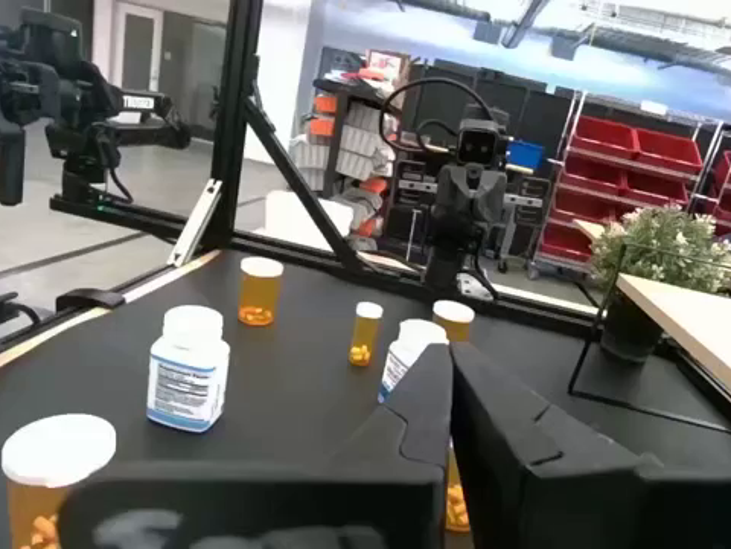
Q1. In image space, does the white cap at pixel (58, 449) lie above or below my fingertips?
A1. The white cap at pixel (58, 449) appears below the fingertips in the camera image.

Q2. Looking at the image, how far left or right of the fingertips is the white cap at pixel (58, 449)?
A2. The side-to-side move that centers the gripper on the white cap at pixel (58, 449) is 172 mm to the left.

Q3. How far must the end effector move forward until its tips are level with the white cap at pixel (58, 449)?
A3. Depth-wise, along the approach, the white cap at pixel (58, 449) lies in front of the fingers by 92 mm.

